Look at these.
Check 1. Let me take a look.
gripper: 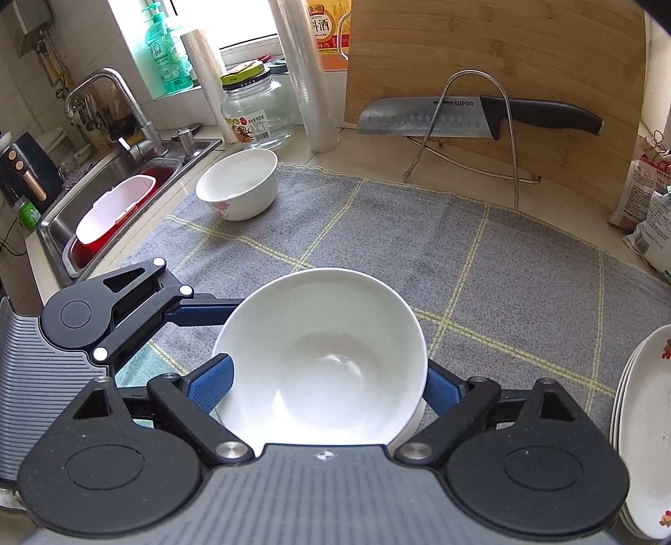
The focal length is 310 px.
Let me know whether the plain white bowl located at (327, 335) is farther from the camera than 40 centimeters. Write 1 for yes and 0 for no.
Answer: 0
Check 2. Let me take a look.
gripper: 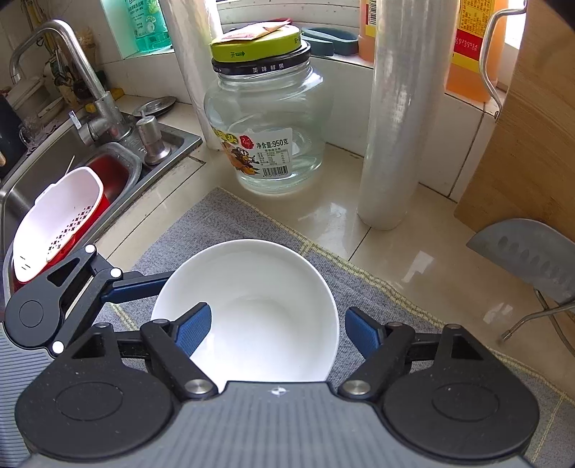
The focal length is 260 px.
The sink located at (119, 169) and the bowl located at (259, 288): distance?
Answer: It's about 32.5 centimeters.
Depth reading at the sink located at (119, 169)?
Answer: Roughly 34.8 centimeters from the viewpoint.
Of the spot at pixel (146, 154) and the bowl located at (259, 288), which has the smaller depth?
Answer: The bowl located at (259, 288) is the nearer one.
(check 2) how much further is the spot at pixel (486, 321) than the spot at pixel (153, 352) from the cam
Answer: Estimated 9.3 centimeters.
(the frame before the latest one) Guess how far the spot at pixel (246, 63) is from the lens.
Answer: That's 38.7 centimeters.
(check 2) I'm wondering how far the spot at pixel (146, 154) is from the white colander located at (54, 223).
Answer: That's roughly 23.2 centimeters.
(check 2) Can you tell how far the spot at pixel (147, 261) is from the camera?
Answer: About 23.5 centimeters.
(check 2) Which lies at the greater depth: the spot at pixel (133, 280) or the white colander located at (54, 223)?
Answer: The white colander located at (54, 223) is deeper.
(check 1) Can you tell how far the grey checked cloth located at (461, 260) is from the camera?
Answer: I'd say 27.7 centimeters.
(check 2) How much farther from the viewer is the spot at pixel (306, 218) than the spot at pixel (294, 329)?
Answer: Roughly 7.6 centimeters farther from the camera.
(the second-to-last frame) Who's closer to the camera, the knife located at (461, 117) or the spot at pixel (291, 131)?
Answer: Closer: the knife located at (461, 117)
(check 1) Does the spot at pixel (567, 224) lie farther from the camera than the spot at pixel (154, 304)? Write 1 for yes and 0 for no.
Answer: 1
